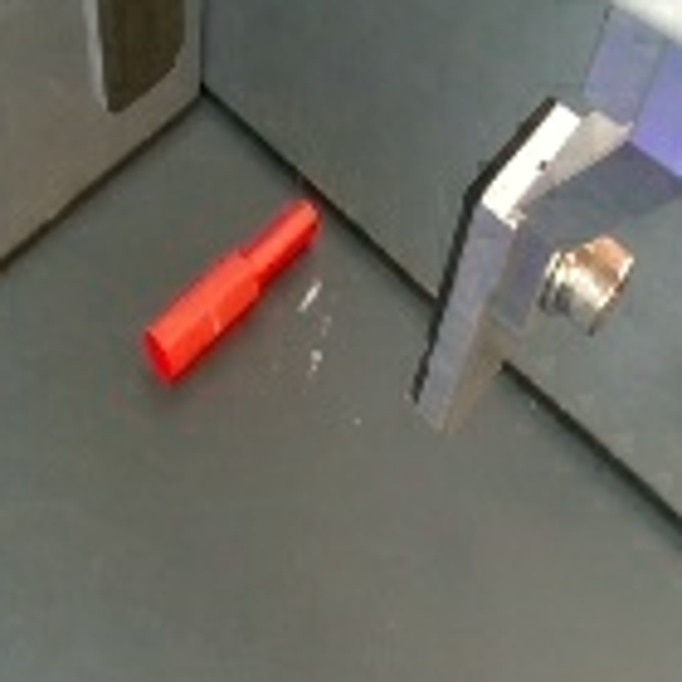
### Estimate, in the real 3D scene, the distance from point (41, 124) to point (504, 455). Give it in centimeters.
Estimated: 25.5 cm.

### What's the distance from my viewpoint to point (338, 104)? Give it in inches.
Roughly 15.9 in from the viewpoint.

